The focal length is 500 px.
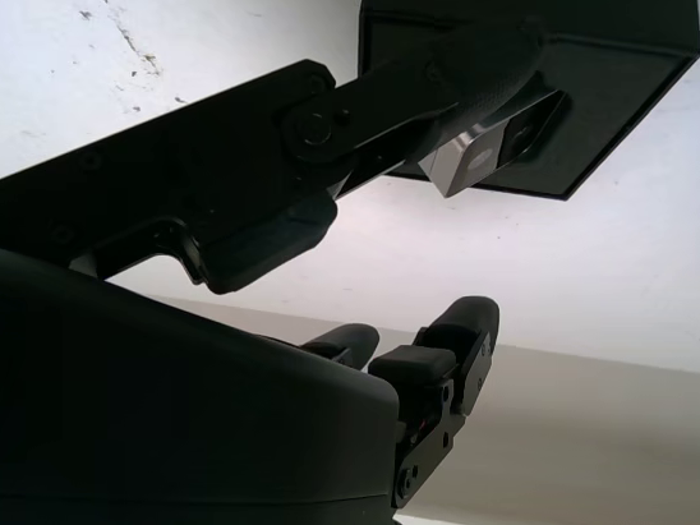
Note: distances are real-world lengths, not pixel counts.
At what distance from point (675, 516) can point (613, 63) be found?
0.787 meters

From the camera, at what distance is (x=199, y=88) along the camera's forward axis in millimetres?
243

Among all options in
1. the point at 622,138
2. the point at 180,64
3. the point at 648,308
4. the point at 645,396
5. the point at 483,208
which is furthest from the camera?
the point at 645,396

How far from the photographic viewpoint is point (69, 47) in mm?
230

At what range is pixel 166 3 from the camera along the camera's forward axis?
19.4cm

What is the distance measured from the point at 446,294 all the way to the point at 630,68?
0.389m

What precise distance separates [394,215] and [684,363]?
54.0cm

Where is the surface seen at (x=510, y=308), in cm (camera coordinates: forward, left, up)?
(53.1, -17.1, -4.9)

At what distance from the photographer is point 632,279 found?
0.388 m

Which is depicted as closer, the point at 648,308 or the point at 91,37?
the point at 91,37

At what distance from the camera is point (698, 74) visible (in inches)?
7.18

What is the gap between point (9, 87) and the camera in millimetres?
269

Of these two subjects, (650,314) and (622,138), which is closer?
(622,138)

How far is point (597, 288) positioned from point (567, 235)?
0.377ft

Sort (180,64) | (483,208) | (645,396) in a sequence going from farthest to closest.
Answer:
(645,396) > (483,208) > (180,64)

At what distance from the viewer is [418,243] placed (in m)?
0.393

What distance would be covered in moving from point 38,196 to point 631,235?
0.336m

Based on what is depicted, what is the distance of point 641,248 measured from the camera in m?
0.333

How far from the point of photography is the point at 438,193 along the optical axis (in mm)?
307

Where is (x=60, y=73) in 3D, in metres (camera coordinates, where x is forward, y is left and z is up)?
(0.250, 0.144, 0.094)

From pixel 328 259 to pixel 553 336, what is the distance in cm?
33.6

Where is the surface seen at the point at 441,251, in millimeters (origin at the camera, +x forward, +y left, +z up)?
(400, -73, 9)

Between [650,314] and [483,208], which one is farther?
[650,314]
